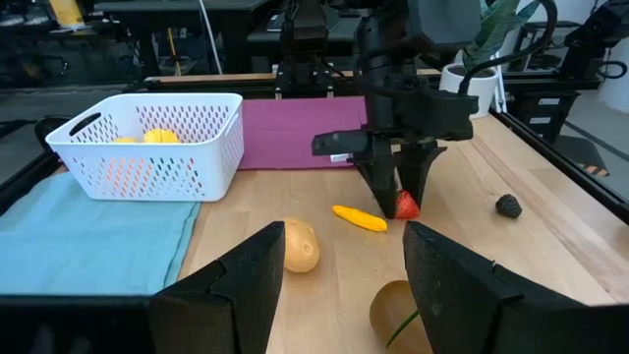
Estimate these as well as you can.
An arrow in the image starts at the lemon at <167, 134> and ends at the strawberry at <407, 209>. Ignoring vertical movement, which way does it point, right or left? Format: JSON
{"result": "right"}

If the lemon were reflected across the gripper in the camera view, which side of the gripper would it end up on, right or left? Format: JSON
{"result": "right"}

